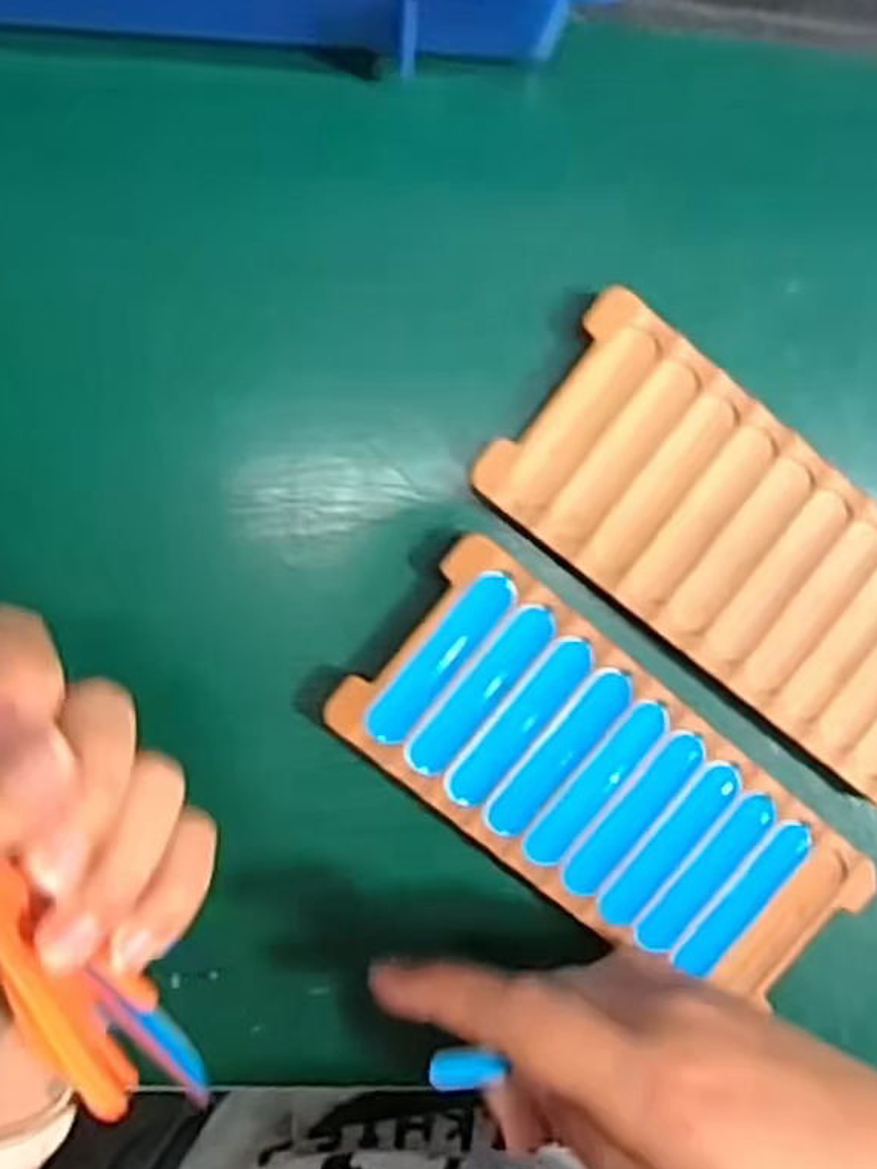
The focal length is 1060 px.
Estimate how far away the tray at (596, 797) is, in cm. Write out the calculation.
Endpoints: (406, 637), (800, 957)
Real size ≈ 16.1 cm
Size in pixels = sqrt((800 - 406)^2 + (957 - 637)^2) = 508 px
Distance from the camera = focal length * real size / size in pixels = 1060 * 16.1 / 508 = 33.6 cm
